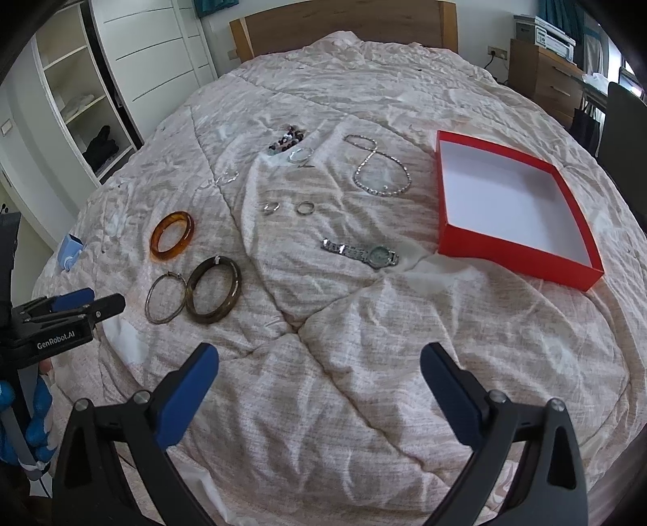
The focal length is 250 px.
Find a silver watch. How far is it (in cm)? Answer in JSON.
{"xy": [378, 258], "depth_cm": 22.1}
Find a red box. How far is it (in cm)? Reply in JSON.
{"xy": [508, 208], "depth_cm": 23.4}
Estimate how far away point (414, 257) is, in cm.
21.4
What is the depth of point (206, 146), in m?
0.45
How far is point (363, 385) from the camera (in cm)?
14.8
